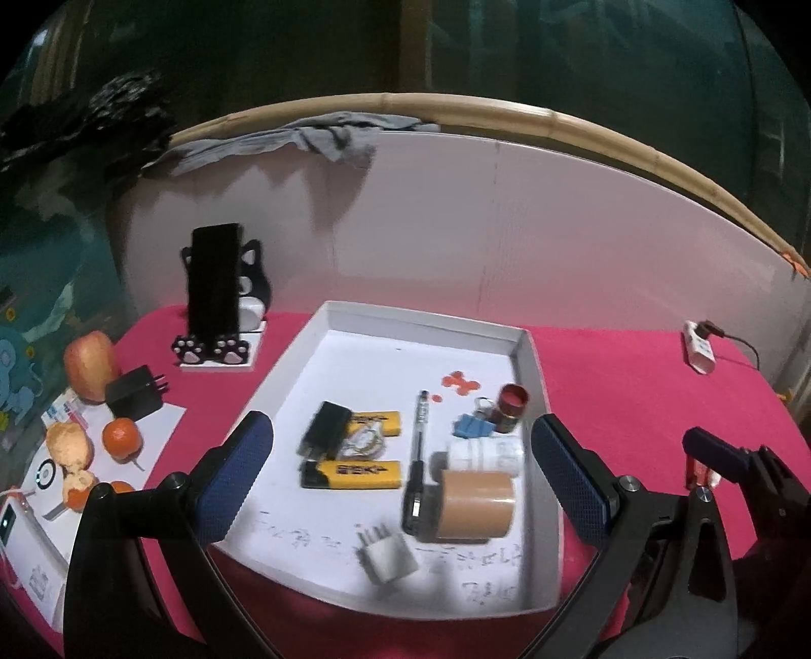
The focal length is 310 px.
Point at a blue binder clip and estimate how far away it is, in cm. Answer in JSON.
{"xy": [472, 425], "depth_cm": 26.6}
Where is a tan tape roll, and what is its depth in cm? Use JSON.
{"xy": [474, 505], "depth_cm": 16.9}
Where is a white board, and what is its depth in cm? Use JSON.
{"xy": [507, 228], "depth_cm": 35.6}
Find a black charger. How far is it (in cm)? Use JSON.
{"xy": [327, 429], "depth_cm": 23.4}
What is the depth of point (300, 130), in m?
0.294
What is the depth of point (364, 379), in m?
0.327
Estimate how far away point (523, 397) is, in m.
0.263
